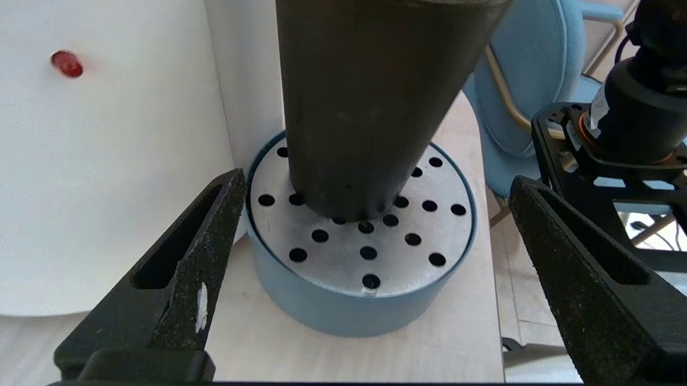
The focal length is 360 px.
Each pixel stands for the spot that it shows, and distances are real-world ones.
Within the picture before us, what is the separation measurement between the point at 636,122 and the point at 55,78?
1.363 ft

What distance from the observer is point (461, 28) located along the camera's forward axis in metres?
0.097

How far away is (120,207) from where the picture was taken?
0.143 m

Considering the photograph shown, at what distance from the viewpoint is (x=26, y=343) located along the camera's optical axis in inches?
7.36

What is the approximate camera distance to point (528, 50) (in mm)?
629

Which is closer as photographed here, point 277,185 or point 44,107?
point 44,107

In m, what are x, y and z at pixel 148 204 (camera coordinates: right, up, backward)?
(-0.081, -0.005, -0.150)

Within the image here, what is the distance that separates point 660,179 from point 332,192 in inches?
14.63

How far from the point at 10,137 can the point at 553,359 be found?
29.63 inches

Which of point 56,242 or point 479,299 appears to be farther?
point 479,299

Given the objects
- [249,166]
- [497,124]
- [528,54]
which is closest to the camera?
[249,166]

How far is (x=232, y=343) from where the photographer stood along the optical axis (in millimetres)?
193

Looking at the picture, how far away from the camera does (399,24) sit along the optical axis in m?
0.094

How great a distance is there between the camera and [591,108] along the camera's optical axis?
0.366 m

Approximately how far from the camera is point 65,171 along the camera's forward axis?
0.121m

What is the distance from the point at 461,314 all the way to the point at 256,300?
0.389ft

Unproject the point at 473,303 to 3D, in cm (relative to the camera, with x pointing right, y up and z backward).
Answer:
(7.7, -6.5, -21.1)

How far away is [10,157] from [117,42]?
50 millimetres

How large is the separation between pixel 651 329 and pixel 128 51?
0.470ft

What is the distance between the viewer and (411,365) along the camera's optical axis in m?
0.188

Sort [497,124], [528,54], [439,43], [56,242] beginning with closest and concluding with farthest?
[439,43], [56,242], [528,54], [497,124]

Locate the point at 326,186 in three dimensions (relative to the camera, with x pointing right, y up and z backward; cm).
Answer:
(-0.8, 0.3, -16.6)

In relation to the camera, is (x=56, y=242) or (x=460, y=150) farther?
(x=460, y=150)
